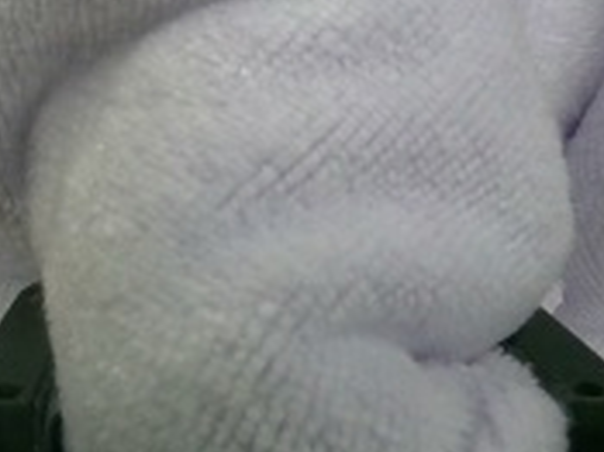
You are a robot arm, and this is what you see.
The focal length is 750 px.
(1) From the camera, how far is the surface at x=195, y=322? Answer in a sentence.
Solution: It's roughly 61 millimetres from the lens.
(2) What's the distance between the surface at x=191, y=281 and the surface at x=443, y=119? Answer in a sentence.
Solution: It comes to 27 millimetres.
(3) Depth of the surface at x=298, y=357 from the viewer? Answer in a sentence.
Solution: I'd say 61 millimetres.
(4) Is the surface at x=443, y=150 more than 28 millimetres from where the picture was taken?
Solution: yes
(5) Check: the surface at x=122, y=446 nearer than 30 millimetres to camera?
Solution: no
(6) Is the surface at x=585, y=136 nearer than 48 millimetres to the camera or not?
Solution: no
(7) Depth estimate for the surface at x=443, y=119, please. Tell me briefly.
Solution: Roughly 71 millimetres.
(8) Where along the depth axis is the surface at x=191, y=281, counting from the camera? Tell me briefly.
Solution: 63 millimetres.
